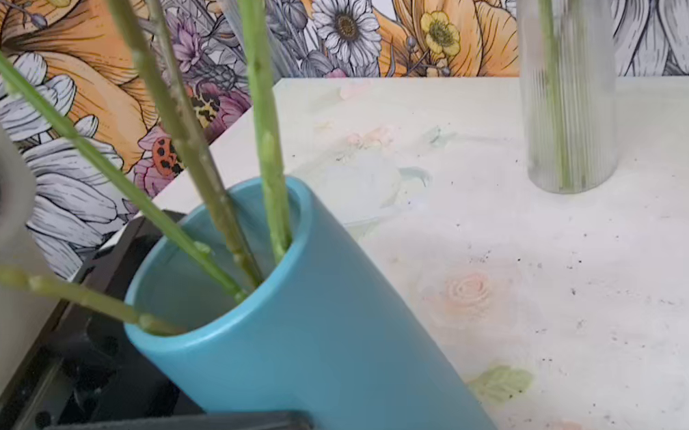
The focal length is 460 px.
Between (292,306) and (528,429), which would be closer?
(292,306)

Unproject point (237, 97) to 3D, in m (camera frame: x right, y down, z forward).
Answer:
(-0.169, -0.178, 0.879)

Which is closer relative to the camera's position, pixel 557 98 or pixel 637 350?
pixel 637 350

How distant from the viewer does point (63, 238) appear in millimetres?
708

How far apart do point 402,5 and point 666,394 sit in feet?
1.914

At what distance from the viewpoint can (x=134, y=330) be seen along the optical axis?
15.5 cm

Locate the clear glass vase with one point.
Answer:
(565, 94)

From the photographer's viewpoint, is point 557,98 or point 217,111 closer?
point 557,98

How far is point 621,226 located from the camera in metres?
0.357

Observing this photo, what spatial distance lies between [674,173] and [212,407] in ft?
1.353

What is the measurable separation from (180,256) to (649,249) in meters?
0.336

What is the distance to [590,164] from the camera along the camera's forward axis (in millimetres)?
391

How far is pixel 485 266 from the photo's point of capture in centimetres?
38.8

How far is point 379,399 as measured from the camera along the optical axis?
16.1 cm

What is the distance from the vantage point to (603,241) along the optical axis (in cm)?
35.3

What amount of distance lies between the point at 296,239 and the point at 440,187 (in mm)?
371

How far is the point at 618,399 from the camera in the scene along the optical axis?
261 millimetres

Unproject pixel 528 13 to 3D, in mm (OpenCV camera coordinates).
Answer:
(147, -146, 363)
